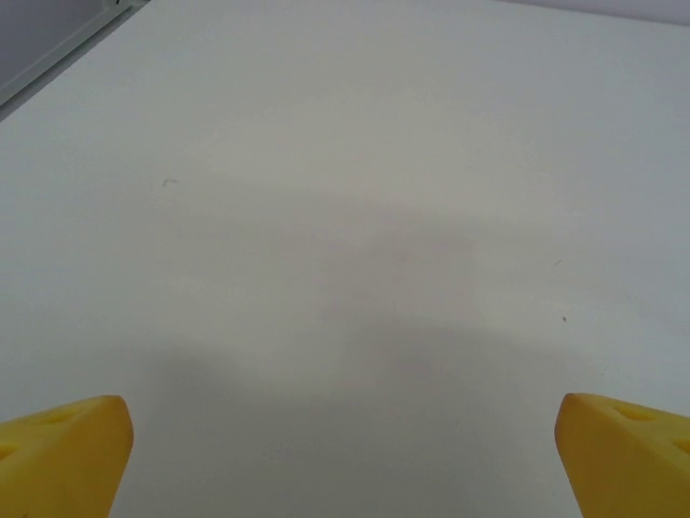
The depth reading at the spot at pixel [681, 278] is 189 millimetres.
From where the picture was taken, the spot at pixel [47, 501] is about 69 millimetres away.
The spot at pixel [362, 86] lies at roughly 279 millimetres from the camera.
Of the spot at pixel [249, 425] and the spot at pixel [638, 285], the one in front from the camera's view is the spot at pixel [249, 425].
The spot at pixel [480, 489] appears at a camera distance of 133 millimetres.
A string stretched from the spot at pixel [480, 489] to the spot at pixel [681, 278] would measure 139 millimetres.
